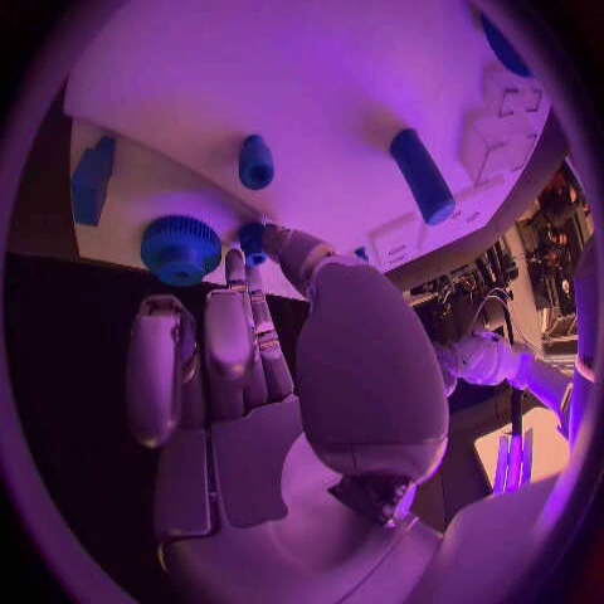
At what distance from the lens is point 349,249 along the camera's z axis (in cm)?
18.4

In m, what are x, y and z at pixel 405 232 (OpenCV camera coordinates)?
(0.116, -0.060, 0.156)

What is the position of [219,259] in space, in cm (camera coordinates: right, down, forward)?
(-6.2, -2.6, 12.3)

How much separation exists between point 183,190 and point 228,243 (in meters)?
0.055

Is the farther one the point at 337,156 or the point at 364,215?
the point at 364,215

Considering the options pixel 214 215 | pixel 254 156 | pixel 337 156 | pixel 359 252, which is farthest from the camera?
pixel 359 252

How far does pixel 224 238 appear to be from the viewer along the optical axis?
0.118m

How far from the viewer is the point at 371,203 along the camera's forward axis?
0.364 ft

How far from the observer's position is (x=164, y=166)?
2.14 inches

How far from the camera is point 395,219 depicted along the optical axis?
141 millimetres

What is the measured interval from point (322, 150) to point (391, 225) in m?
0.116

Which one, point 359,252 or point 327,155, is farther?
point 359,252

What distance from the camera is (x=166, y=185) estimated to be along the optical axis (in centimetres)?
6.3

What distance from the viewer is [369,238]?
16.8 cm

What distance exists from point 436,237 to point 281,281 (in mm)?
226

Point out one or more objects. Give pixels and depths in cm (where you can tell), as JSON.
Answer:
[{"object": "white task board", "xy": [315, 102]}, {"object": "blue gear", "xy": [179, 248], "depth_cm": 9.3}, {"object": "blue cylinder", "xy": [422, 175], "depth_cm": 5.3}, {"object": "small blue peg", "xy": [252, 238], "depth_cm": 11.1}, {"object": "blue block", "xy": [92, 180]}]

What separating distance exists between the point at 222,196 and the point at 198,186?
15 millimetres

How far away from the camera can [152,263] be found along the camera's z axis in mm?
94
